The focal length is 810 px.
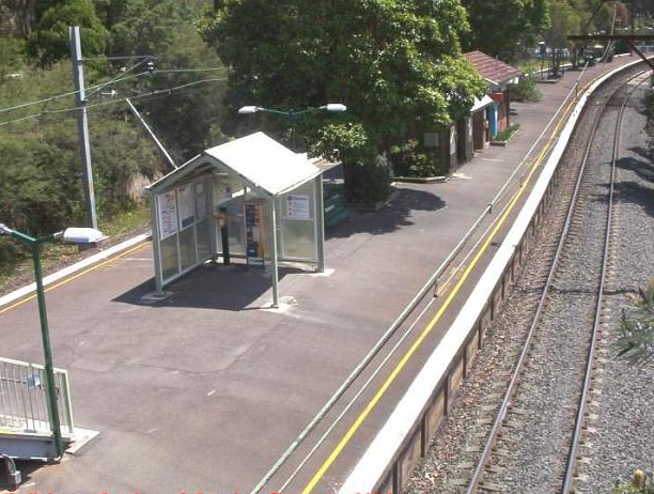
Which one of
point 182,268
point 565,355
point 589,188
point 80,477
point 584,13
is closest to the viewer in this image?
point 80,477

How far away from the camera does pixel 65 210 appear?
25140mm

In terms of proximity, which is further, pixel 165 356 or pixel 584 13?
pixel 584 13

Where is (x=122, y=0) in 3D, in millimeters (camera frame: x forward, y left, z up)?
(37204, 9502, 11438)

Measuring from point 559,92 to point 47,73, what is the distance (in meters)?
42.7

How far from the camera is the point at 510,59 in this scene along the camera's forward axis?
52810mm

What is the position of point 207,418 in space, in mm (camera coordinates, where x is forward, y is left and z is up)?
(11470, 1689, -2430)

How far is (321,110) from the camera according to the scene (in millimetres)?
22163

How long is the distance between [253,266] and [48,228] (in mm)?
9699

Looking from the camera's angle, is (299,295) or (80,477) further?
(299,295)

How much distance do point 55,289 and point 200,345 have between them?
18.5 ft

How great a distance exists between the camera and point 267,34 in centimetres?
2409

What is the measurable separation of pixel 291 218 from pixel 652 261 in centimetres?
955

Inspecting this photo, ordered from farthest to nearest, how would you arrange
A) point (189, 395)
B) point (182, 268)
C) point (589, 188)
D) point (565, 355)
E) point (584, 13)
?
point (584, 13) → point (589, 188) → point (182, 268) → point (565, 355) → point (189, 395)

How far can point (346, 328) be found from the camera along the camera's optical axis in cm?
1522

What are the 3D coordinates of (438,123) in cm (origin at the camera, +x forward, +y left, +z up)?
(2250, -310, 343)

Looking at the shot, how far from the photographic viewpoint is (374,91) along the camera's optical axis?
22.0 meters

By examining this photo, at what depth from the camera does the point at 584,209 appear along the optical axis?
27.1 metres

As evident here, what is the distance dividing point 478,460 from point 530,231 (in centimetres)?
1313

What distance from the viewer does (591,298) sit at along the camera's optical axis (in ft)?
59.5

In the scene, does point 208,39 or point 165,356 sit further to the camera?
point 208,39

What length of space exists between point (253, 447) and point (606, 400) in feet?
19.5

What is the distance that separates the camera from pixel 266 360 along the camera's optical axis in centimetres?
1356
